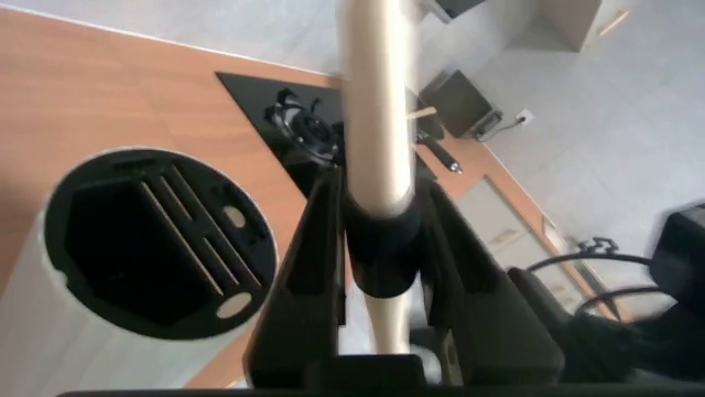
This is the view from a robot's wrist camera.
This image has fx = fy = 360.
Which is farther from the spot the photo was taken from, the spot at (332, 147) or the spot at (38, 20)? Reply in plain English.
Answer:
That would be the spot at (332, 147).
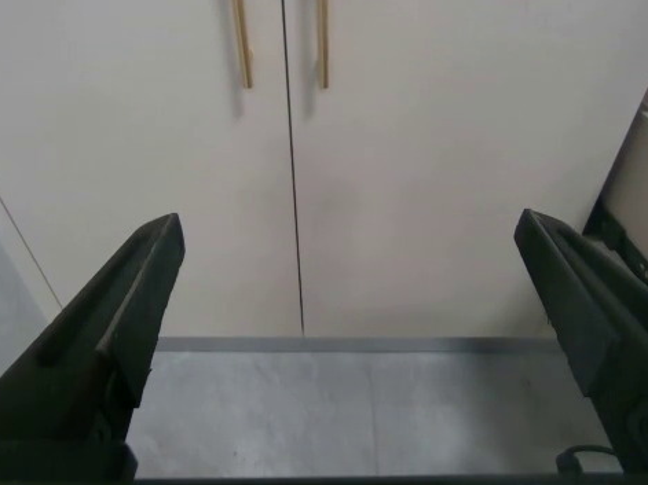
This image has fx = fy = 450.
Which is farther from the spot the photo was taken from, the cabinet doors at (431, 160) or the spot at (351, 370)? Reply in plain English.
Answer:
That would be the spot at (351, 370).
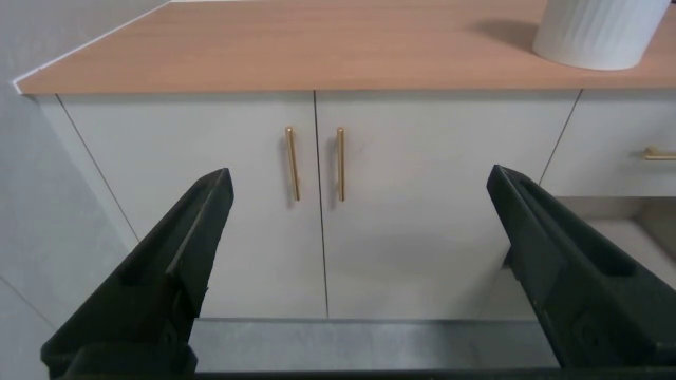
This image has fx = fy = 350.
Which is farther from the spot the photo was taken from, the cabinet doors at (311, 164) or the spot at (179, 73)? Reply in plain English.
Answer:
That would be the cabinet doors at (311, 164).
